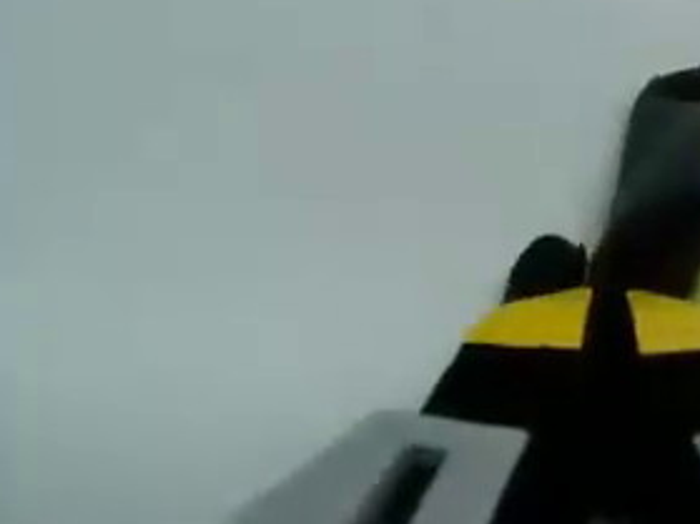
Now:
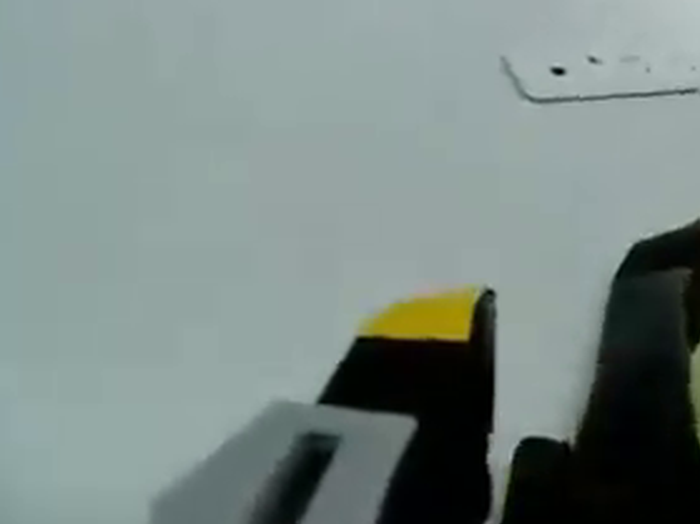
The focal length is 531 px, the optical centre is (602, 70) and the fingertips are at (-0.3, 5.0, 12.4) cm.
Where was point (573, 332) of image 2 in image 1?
[593, 144]
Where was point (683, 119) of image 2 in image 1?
out of view
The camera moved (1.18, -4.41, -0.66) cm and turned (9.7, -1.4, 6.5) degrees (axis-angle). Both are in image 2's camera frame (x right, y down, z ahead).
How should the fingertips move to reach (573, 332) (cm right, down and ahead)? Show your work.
Match in image 1: (593, 144)
Lens distortion: too large to triangulate
Depth ~ 18.5 cm
Right of the camera ~ -1.1 cm
Down from the camera ~ 10.0 cm
From the fingertips = (right, down, depth) - fingertips = (-1.1, 10.0, 18.5) - (-0.3, 5.0, 12.4) = (-0.8, 5.0, 6.1) cm
Would the fingertips close on that exact spot? no
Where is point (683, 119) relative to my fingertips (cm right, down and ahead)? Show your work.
Match in image 1: out of view, so can't triangulate
Depth ~ 34.1 cm
Right of the camera = (x - centre x) * depth / focal length = (683 - 602) * 34.1 / 531 = 5.2 cm
Down from the camera = (y - centre y) * depth / focal length = (119 - 70) * 34.1 / 531 = 3.1 cm
From the fingertips = (right, down, depth) - fingertips = (5.2, 3.1, 34.1) - (-0.3, 5.0, 12.4) = (5.5, -1.9, 21.7) cm
Would the fingertips close on that exact spot? no
